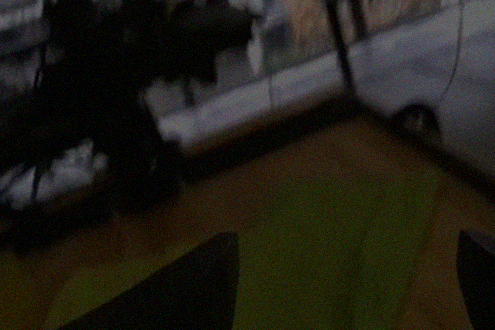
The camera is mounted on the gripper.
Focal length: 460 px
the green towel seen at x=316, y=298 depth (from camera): 445 millimeters
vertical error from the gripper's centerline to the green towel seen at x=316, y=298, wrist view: down 215 millimeters
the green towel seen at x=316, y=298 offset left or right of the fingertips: left 2 millimeters
